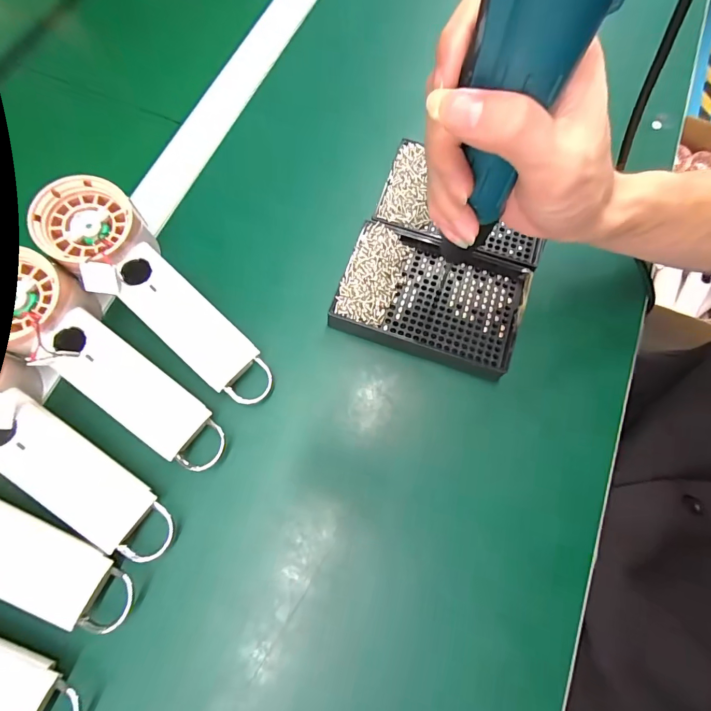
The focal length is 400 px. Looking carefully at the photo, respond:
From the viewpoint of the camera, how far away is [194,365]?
0.915 feet

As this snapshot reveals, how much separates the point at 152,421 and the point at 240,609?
0.13 metres

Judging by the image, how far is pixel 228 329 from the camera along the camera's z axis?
286 mm

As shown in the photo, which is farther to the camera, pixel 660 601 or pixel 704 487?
pixel 660 601

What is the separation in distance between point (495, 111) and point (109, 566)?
0.31 m

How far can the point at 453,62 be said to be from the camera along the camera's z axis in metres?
0.16

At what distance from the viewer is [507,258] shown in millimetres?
307

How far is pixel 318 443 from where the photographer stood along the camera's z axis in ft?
0.95

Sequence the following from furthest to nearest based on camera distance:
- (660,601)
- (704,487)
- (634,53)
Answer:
1. (660,601)
2. (704,487)
3. (634,53)

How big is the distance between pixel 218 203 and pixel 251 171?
5.0cm

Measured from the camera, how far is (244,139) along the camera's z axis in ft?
1.24

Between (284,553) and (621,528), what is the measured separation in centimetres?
23.5

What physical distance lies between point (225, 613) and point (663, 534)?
0.931 ft

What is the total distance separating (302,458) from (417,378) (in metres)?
0.10

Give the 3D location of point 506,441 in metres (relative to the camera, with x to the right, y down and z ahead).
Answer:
(0.112, 0.064, 0.296)

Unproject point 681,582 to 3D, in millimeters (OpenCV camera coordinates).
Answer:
(200, 139, 244)

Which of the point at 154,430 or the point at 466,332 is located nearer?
the point at 154,430

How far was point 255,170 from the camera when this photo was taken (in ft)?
1.24

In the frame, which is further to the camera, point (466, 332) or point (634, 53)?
point (466, 332)

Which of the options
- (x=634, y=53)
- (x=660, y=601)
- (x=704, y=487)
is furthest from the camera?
(x=660, y=601)

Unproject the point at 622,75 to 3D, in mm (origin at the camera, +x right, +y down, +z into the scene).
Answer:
(137, -144, 204)

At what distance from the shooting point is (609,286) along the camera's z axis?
330 mm

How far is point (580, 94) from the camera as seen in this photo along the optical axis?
16.3 cm
